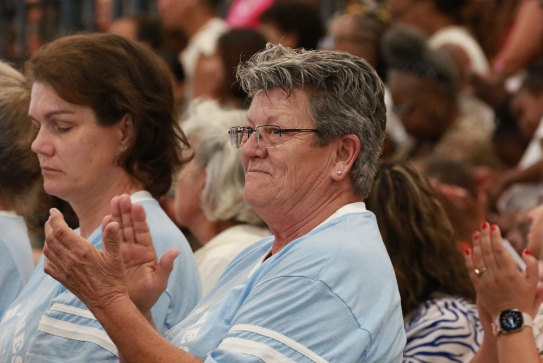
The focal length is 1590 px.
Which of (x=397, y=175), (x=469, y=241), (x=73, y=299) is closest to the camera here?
(x=73, y=299)

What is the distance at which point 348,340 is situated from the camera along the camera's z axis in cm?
381

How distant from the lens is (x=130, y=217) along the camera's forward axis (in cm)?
452

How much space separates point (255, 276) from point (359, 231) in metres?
0.31

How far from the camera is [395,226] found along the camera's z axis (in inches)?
245

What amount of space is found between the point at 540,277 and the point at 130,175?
1.49m

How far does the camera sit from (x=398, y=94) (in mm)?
11492

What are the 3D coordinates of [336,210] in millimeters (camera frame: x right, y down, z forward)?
(177, 80, 4359)

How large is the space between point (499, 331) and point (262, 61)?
1.18m

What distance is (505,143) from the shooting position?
38.4 feet

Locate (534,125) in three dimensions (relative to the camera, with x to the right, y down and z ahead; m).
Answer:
(1.76, -0.38, 10.66)

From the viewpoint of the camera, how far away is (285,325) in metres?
3.85

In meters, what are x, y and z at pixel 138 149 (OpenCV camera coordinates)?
(-0.45, -0.11, 5.39)

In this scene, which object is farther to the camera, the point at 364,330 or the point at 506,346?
the point at 506,346

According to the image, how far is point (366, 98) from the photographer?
14.2 ft

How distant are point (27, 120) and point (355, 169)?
205cm

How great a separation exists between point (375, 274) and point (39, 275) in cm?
176

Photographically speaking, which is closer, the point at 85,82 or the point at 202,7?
the point at 85,82

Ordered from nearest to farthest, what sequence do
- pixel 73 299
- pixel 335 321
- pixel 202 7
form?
1. pixel 335 321
2. pixel 73 299
3. pixel 202 7

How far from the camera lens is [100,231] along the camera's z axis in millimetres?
5059

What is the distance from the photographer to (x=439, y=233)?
250 inches

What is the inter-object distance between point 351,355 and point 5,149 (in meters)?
2.54
